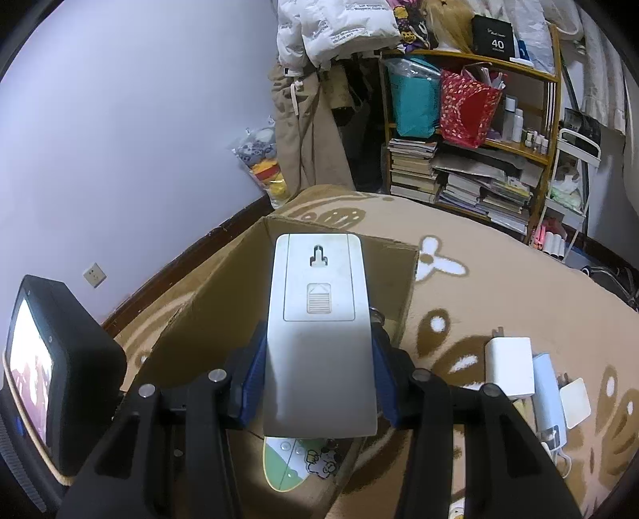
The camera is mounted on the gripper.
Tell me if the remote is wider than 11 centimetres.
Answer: no
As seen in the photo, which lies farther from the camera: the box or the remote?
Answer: the box
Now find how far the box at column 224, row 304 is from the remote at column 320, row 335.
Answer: ~11.7 centimetres
